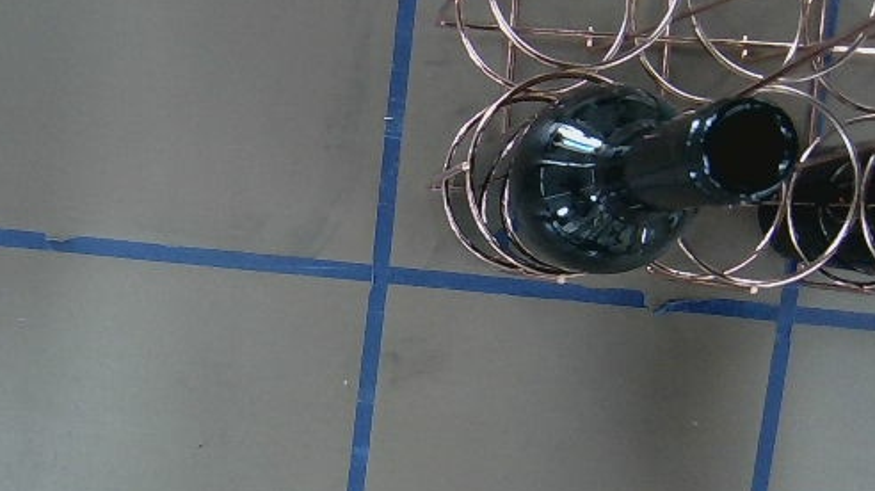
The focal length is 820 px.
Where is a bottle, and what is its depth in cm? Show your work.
Pixel: (610, 173)
Edge pixels: (599, 85), (681, 231)
Size in the image = sqrt((681 - 599)^2 + (231 - 85)^2) = 167 px
Physical size ≈ 6.2 cm
Depth = focal length * physical size / size in the image = 820 * 6.2 / 167 = 30.4 cm
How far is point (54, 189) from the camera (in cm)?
46.1
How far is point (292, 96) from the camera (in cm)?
45.8
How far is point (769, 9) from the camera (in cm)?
45.8
